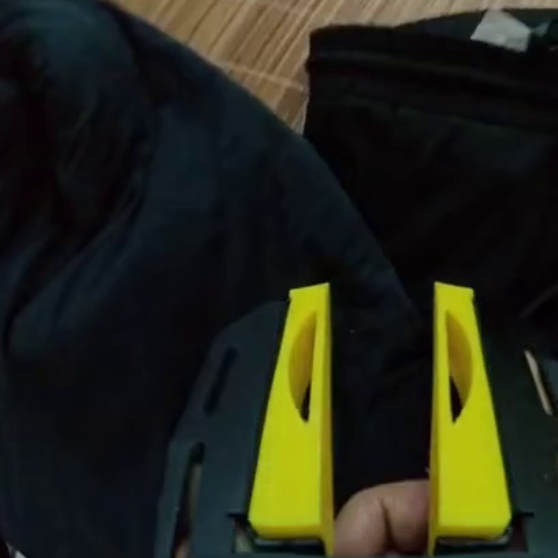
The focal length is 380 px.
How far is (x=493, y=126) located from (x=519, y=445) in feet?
0.503

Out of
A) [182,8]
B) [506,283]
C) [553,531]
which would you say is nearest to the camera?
[553,531]

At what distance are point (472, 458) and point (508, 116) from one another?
0.164 m

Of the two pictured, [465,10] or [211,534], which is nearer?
[211,534]

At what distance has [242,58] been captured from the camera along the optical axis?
0.229 metres

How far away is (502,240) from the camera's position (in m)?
0.157

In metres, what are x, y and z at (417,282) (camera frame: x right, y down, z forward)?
(0.065, 0.001, 0.172)

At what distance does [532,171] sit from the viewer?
150mm

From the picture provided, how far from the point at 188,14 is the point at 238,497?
302 millimetres

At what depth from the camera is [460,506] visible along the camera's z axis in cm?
5.3

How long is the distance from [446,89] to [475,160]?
3.9 cm

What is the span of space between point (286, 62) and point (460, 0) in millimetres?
115

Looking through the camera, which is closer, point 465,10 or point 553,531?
point 553,531

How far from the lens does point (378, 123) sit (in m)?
0.172

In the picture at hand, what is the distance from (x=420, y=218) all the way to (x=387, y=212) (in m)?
0.016

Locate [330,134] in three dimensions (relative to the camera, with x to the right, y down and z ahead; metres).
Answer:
(0.023, -0.073, 0.188)

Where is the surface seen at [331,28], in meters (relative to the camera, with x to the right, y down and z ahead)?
(0.020, -0.134, 0.182)

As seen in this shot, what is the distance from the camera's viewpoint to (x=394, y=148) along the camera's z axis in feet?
0.560

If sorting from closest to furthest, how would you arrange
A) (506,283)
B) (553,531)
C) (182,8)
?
1. (553,531)
2. (506,283)
3. (182,8)

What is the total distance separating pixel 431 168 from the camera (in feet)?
0.542

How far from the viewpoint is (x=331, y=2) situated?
8.39 inches

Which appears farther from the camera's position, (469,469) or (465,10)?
(465,10)

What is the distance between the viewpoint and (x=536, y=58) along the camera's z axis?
14.7 centimetres
